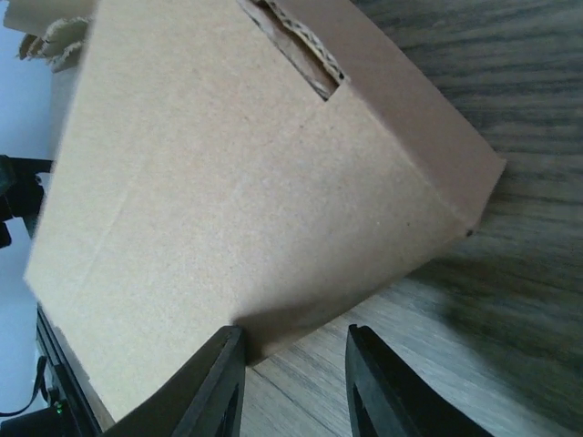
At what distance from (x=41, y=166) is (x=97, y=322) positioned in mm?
182

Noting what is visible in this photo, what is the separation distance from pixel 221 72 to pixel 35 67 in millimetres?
661

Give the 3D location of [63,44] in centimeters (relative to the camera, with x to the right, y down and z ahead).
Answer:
(-14.5, -11.2, 22.5)

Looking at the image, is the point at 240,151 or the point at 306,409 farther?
the point at 306,409

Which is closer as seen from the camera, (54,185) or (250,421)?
(54,185)

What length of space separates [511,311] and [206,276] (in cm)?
8.1

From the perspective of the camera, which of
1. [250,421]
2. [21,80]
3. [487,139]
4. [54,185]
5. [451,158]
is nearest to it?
[451,158]

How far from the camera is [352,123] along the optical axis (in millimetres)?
67

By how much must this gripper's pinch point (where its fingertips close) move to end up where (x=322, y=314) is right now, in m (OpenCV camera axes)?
(0.006, -0.012, -0.014)

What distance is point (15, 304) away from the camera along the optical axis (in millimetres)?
613

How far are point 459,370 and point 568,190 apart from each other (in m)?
0.056

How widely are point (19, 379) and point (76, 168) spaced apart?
2.401 feet

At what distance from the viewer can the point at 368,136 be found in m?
0.066

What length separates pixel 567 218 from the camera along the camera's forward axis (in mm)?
82

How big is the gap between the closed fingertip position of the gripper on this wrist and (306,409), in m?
0.066

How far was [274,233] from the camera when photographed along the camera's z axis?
83 millimetres

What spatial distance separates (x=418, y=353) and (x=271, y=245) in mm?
62

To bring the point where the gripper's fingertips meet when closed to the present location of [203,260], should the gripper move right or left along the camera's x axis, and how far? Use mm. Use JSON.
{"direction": "left", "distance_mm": 26}

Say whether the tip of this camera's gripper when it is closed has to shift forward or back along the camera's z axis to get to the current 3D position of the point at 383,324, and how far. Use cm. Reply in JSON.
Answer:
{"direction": "forward", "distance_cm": 2.3}

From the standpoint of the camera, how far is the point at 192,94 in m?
0.088

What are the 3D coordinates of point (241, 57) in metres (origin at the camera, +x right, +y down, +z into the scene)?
(-0.010, -0.035, 0.077)

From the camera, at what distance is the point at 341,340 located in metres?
0.131

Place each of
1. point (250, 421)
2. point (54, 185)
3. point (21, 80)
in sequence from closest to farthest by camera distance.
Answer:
1. point (54, 185)
2. point (250, 421)
3. point (21, 80)

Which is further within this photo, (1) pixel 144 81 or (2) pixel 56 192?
(2) pixel 56 192

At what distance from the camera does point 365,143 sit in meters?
0.067

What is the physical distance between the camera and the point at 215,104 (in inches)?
3.32

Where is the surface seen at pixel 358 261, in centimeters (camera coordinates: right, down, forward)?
(1.4, 0.9, 7.4)
